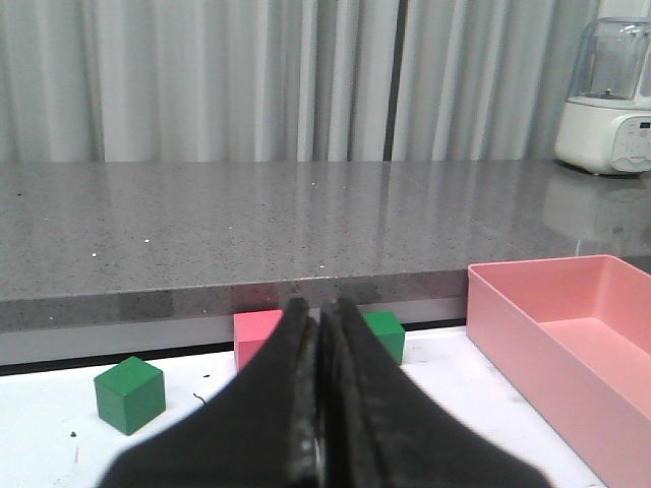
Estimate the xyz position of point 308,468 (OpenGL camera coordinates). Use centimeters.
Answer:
(-0.2, -3.0, -6.0)

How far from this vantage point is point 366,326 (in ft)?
0.346

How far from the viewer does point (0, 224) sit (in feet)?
2.445

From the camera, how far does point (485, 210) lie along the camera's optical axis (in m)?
0.939

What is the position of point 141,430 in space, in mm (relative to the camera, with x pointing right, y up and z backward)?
(-184, -209, -503)

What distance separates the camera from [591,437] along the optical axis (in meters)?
0.473

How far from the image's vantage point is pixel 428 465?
0.059 meters

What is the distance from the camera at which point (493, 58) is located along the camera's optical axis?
1274 mm

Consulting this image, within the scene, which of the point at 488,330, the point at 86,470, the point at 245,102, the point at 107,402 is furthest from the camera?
the point at 245,102

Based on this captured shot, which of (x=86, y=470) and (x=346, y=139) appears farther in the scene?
(x=346, y=139)

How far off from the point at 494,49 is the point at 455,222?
0.624 m

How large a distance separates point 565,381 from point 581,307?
281 mm

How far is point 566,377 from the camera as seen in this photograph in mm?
499

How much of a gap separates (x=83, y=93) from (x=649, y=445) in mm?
1157

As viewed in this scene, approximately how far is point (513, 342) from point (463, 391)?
8.1 cm

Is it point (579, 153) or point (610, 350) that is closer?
point (610, 350)

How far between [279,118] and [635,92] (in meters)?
0.870

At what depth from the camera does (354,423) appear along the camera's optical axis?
75mm

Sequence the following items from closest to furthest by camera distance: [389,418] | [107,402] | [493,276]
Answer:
[389,418] → [107,402] → [493,276]

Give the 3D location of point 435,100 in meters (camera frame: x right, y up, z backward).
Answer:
(0.285, 0.315, -1.300)

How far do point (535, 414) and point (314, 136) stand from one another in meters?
0.873

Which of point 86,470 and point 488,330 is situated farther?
point 488,330

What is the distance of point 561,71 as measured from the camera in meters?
1.362
